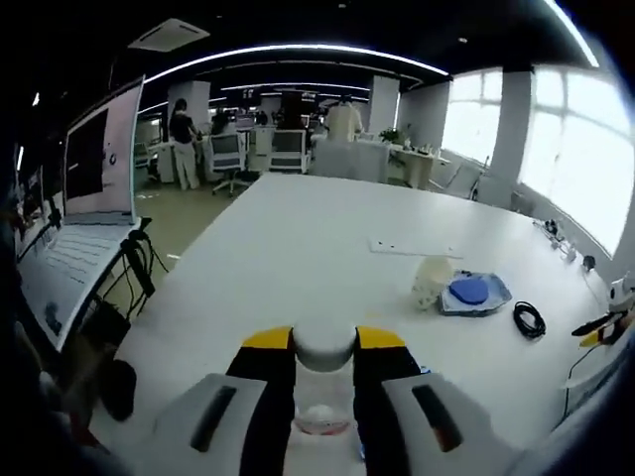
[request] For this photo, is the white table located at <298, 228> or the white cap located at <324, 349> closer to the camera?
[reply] The white cap
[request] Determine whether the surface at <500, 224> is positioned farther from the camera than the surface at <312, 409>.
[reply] Yep
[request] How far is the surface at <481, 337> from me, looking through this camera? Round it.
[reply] 11 inches
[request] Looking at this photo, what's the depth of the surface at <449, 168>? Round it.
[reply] 113 inches
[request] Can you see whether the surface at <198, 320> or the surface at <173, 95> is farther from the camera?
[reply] The surface at <173, 95>
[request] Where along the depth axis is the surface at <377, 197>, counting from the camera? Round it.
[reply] 33 inches
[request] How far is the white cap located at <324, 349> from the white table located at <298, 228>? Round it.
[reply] 19 inches
